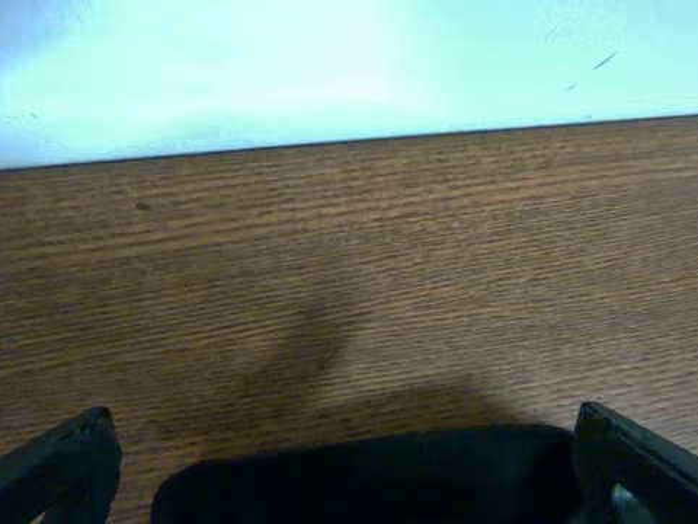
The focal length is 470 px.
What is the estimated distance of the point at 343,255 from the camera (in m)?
0.144

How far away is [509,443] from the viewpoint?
13.0 centimetres

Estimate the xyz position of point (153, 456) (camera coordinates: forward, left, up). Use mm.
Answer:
(121, 50, -50)

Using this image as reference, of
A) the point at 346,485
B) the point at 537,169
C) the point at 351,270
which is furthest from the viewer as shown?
the point at 537,169

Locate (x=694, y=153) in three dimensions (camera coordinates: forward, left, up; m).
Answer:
(0.177, -0.131, 0.041)

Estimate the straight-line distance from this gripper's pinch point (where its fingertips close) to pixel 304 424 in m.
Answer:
0.037

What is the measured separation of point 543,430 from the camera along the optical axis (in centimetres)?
13.4

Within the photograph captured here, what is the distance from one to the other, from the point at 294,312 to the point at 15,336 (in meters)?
0.074

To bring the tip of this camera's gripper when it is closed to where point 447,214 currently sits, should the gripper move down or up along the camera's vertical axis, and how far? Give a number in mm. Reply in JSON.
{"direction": "up", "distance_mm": 49}

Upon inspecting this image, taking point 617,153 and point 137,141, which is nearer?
point 137,141

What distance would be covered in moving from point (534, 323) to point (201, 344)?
0.100 metres

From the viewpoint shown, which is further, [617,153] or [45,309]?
[617,153]

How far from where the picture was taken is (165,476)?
12.0 centimetres

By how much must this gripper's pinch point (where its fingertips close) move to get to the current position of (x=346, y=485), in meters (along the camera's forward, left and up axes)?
(0.027, 0.000, -0.024)

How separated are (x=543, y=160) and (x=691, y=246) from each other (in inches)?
2.41

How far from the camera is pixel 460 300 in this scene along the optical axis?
146 millimetres

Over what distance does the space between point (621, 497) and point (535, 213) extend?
0.096m

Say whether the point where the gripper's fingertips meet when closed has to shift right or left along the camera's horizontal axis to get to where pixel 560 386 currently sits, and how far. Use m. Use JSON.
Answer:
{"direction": "right", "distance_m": 0.066}

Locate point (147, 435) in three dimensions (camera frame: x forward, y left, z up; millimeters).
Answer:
(122, 52, -45)

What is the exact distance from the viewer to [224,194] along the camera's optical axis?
0.468ft

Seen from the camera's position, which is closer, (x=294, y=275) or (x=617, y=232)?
(x=294, y=275)

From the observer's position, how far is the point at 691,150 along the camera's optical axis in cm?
17.7

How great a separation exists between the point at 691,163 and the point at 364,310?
139 mm

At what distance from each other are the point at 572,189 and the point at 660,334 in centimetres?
5.6

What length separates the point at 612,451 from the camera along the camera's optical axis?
8.2 centimetres

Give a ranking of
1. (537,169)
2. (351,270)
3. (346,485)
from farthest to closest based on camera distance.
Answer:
(537,169) > (351,270) > (346,485)

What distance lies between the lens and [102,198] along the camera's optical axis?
136 mm
